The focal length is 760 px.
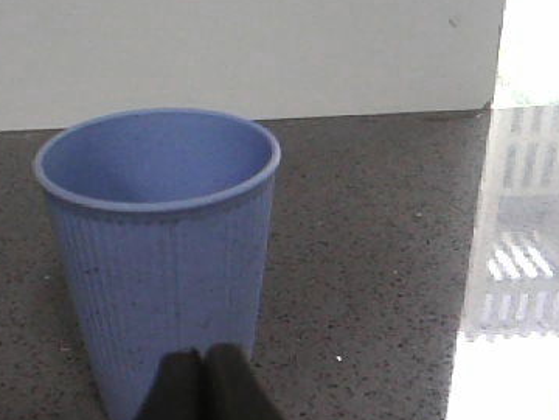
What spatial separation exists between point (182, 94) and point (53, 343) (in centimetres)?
25.3

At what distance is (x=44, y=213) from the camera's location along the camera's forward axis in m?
0.432

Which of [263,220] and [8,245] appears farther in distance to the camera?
[8,245]

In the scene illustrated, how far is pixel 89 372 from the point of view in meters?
0.312

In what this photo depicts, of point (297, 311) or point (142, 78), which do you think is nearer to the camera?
point (297, 311)

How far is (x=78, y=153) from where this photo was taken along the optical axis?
0.268 m

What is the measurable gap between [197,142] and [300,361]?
0.104 meters

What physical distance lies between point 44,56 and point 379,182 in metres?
0.243

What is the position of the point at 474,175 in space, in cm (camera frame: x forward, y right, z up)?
(48.0, 11.8, 2.2)

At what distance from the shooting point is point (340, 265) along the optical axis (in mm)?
389

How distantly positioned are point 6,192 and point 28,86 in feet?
0.335

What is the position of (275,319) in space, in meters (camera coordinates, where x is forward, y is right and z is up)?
(0.348, -0.002, -0.050)

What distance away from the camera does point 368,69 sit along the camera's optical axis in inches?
21.40

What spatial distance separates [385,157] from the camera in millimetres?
497

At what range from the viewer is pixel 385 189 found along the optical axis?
46.3cm

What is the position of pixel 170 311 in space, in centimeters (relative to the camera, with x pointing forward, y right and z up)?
(23.7, -3.4, -3.2)

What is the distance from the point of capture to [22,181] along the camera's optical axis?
465 mm

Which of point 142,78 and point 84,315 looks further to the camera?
point 142,78

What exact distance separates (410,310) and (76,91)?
294 mm

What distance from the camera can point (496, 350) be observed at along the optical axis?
33.3 cm

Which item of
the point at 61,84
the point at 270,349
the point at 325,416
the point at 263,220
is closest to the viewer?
the point at 263,220

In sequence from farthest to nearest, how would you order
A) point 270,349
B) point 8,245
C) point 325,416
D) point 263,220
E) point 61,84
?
point 61,84 > point 8,245 > point 270,349 > point 325,416 > point 263,220

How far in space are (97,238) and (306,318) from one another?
14.7 cm
